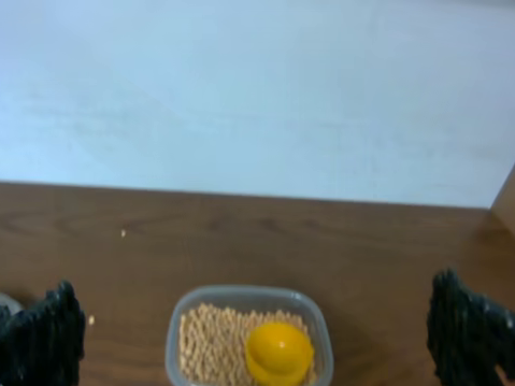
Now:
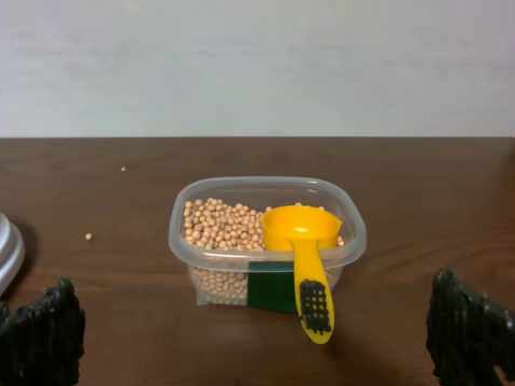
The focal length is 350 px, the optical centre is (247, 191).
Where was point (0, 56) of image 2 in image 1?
[8, 113]
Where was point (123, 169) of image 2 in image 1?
[123, 233]
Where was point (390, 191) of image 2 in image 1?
[366, 276]
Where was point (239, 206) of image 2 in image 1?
[227, 311]
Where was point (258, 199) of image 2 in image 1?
[244, 305]
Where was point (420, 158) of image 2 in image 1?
[399, 233]
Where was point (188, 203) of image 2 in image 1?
[183, 317]
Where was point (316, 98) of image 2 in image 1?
[309, 166]
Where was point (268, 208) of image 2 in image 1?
[253, 311]
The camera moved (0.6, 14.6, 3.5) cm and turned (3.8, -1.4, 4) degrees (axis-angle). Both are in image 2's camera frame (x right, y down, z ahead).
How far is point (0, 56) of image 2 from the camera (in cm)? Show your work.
In image 1: (8, 113)
Lens distortion: small
Corrected for the turn = (8, 113) rotated by (-3.8, 1.4, -4) degrees = (19, 154)
Parallax in y = 154 − 56 = 98 px
Pixels from centre = 154 − 191 = -37 px
Depth = (focal length × move down − pixels from centre × move ahead) / parallax = (350 × 14.6 − (-37) × 3.5) / 98 = (5110 − (-129.5)) / 98 = 5239.5 / 98 = 53.5 cm
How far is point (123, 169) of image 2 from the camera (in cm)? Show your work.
In image 1: (123, 233)
Lens distortion: small
Corrected for the turn = (123, 233) rotated by (-3.8, 1.4, -4) degrees = (135, 265)
Parallax in y = 265 − 169 = 96 px
Pixels from centre = 265 − 191 = 74 px
Depth = (focal length × move down − pixels from centre × move ahead) / parallax = (350 × 14.6 − 74 × 3.5) / 96 = (5110 − 259) / 96 = 4851 / 96 = 50.5 cm
